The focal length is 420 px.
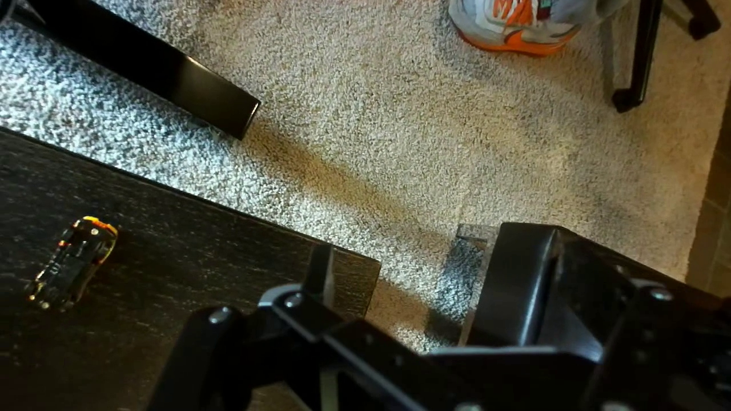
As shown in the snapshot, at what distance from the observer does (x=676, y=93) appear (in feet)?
3.901

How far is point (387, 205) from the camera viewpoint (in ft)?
2.849

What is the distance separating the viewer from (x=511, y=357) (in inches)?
3.72

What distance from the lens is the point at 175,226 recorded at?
345 millimetres

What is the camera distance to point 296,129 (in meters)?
0.795

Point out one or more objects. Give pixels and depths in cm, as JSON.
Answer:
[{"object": "bench", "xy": [188, 246], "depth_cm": 34.9}]

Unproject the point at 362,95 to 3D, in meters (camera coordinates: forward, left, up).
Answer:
(0.842, 0.011, 0.228)

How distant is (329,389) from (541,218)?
1017 millimetres

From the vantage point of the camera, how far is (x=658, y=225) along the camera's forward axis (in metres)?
1.174

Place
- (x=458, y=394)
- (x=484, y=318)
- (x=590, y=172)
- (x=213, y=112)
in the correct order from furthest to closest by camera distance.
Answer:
(x=590, y=172)
(x=484, y=318)
(x=213, y=112)
(x=458, y=394)

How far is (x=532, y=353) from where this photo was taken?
0.314 feet

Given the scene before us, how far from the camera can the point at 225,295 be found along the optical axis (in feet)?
1.182

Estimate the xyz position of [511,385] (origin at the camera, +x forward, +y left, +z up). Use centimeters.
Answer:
(8.6, -2.9, -3.6)

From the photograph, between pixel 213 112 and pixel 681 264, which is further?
pixel 681 264

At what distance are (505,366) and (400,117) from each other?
2.679 feet

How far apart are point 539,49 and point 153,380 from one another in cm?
95.3

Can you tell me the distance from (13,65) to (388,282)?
2.411 ft

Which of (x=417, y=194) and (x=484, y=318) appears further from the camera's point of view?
(x=417, y=194)
